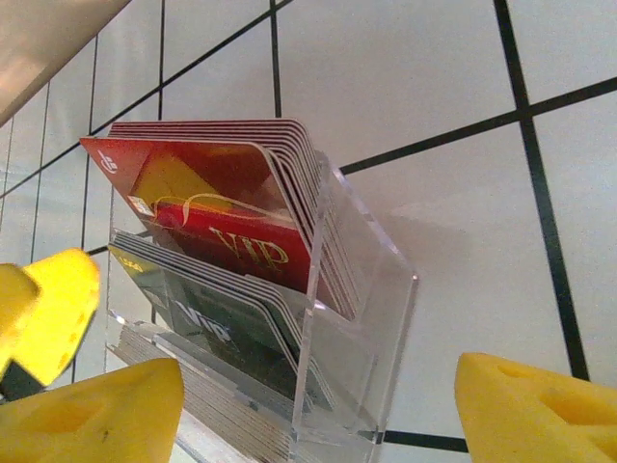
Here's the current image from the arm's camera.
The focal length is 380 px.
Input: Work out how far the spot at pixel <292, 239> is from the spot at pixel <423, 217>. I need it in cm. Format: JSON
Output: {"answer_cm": 6.6}
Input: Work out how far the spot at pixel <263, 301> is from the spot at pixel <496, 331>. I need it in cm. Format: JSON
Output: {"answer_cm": 7.4}
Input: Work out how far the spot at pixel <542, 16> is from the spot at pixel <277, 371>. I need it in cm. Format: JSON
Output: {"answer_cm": 13.7}
